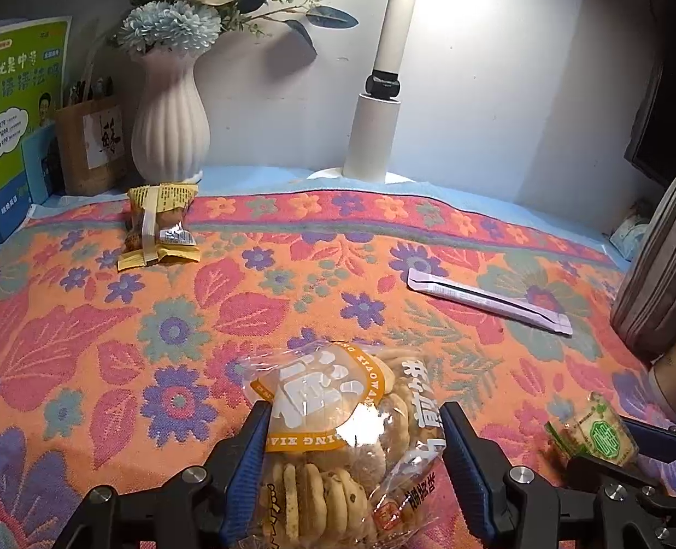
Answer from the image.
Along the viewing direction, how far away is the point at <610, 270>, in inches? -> The depth is 13.1 in.
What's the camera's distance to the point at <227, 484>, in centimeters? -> It's 6.6 cm away.
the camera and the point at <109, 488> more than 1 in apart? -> Yes
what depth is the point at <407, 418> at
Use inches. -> Somewhere near 3.6 in.
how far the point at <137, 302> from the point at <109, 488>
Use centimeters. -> Best guess: 15.1 cm.
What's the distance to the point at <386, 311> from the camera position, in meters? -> Estimated at 0.212 m.
